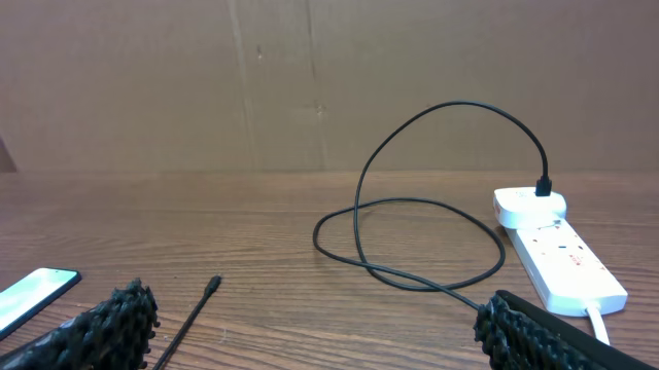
[request] Tell me whether pixel (132, 229) is closer to the camera than pixel (61, 42). Format: JSON
[reply] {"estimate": true}
[request] Checking: how far is pixel (492, 160) from my camera right now? I need it in centimetres. Roughly is fine. Format: JSON
[reply] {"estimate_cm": 58}
[request] Any idea how far pixel (29, 246) is from pixel (51, 17)? I need it in centimetres. Roughly is fine. Format: JSON
[reply] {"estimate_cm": 46}
[request] Give me the direct distance from pixel (492, 160) to pixel (491, 259). I need it in centimetres. Roughly is fine. Format: JSON
[reply] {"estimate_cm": 26}
[request] Pixel (324, 52) — depth? I need it in centimetres. Roughly is fine. Format: JSON
[reply] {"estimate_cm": 57}
